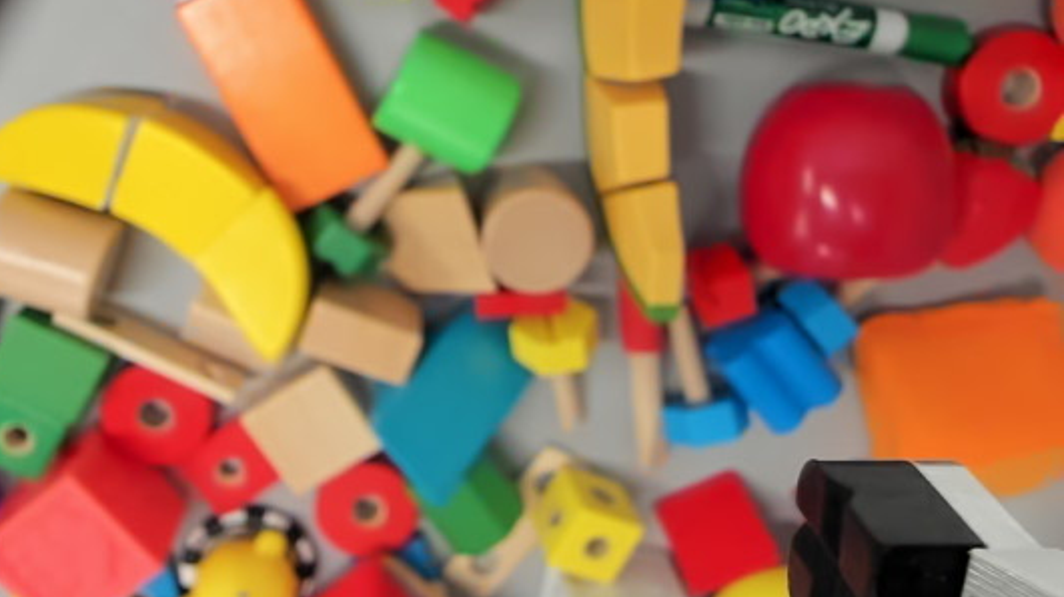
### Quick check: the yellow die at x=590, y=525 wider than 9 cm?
No.

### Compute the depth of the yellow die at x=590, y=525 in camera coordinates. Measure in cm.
43.0

